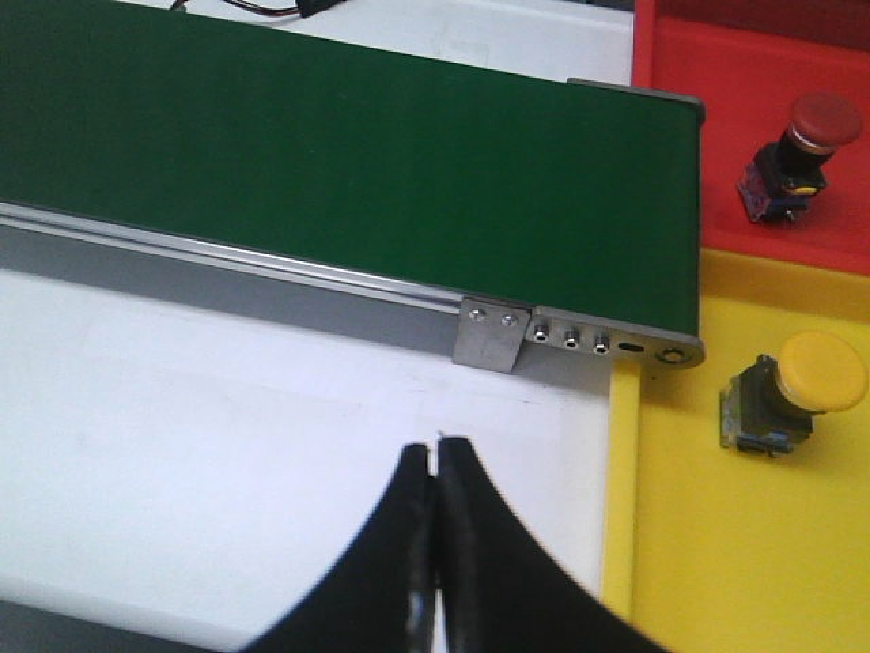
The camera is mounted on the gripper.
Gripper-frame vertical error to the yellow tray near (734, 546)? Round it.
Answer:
Down 15 centimetres.
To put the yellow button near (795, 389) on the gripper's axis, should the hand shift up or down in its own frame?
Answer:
Down.
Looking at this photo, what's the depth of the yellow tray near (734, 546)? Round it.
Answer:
About 33 centimetres.
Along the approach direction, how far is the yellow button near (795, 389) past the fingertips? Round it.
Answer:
About 16 centimetres.
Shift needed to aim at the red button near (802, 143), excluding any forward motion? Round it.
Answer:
Right 20 centimetres; up 3 centimetres.
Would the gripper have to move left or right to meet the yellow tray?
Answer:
Right.
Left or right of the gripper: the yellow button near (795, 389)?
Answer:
Right.
